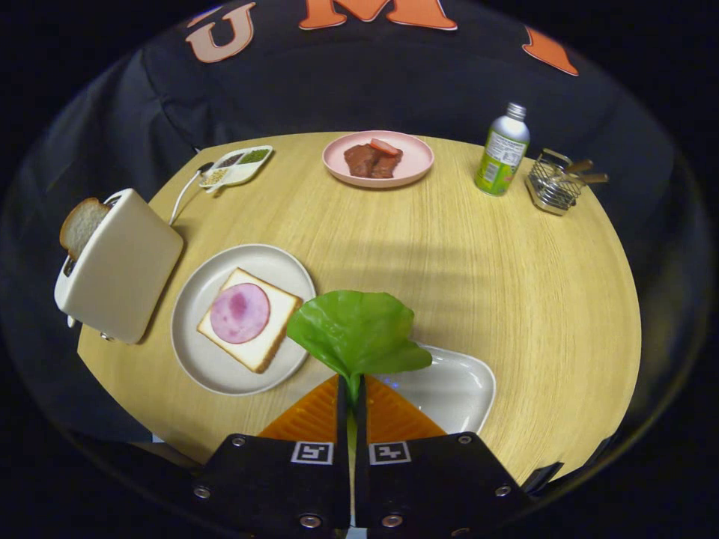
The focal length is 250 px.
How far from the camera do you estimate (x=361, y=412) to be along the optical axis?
95 millimetres

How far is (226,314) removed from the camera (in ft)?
0.833

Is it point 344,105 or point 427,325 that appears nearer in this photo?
point 427,325

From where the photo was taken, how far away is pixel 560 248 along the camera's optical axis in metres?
0.288

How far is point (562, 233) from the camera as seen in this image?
0.303m

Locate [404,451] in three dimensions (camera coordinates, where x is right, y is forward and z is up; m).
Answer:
(0.016, 0.060, -0.070)

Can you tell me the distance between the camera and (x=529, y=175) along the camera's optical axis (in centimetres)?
34.8

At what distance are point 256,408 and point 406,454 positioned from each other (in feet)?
0.783

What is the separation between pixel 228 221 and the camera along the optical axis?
380 mm

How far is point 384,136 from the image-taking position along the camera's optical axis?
45.9 centimetres

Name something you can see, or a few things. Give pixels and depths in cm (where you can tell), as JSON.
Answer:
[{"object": "grey plate", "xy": [201, 360], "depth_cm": 24.0}, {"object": "round pink ham slice", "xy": [240, 313], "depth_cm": 25.4}, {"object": "bread slice", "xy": [261, 347], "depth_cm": 23.8}, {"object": "white tray", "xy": [459, 389], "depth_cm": 20.6}, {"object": "small wire basket", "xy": [554, 186]}, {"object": "green-labelled bottle", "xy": [502, 153], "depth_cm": 27.6}]

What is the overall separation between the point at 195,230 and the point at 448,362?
46.9cm

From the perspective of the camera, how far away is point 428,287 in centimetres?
28.0

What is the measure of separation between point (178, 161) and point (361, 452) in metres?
1.188

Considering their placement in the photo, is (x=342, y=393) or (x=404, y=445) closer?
(x=404, y=445)

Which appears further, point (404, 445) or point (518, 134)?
point (518, 134)

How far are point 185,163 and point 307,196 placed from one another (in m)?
0.850

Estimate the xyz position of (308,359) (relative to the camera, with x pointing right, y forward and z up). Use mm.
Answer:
(-56, 250, -114)
